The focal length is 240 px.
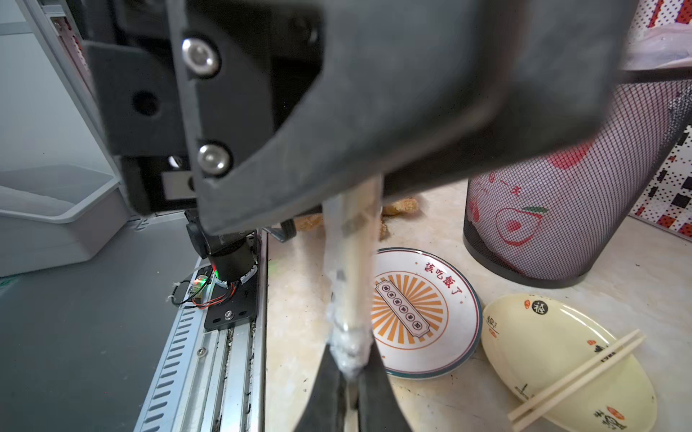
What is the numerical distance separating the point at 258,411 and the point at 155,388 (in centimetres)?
13.3

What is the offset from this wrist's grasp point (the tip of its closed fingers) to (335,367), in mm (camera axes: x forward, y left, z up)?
(-19, 5, 5)

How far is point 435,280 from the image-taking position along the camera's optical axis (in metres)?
0.381

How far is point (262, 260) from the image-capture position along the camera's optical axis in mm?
463

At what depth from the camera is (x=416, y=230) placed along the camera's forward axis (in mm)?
507

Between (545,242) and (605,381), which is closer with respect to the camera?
(605,381)

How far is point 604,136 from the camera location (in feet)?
0.815

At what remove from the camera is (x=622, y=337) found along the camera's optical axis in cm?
28.5

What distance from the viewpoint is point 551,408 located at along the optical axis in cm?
24.1

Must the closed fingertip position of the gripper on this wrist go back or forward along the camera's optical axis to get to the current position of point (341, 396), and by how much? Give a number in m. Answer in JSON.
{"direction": "back", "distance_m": 0.023}

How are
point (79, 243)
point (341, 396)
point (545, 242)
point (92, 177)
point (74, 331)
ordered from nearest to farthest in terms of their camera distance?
point (341, 396) < point (545, 242) < point (74, 331) < point (79, 243) < point (92, 177)

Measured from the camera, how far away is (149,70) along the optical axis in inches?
2.64

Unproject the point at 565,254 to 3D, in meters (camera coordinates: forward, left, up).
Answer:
(0.334, -0.299, -0.054)

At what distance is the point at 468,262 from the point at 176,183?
443 mm

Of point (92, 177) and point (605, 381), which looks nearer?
point (605, 381)

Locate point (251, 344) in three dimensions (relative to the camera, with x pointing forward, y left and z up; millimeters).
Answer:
(329, 132, -168)

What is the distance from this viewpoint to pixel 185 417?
0.260 metres

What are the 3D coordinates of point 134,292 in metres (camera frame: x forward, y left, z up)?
(0.414, 0.366, -0.128)

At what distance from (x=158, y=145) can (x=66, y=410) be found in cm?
40.2

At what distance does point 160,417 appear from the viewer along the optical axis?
26.2 centimetres

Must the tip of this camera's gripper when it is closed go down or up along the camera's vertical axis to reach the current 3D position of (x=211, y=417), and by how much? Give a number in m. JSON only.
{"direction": "down", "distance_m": 0.155}

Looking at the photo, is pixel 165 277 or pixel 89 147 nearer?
pixel 165 277

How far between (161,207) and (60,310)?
530mm

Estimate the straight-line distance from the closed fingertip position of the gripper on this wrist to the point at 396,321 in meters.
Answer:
0.260

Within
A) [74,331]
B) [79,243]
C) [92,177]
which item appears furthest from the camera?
[92,177]

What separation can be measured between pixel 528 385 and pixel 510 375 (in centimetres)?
1.6

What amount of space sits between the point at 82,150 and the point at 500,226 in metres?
0.867
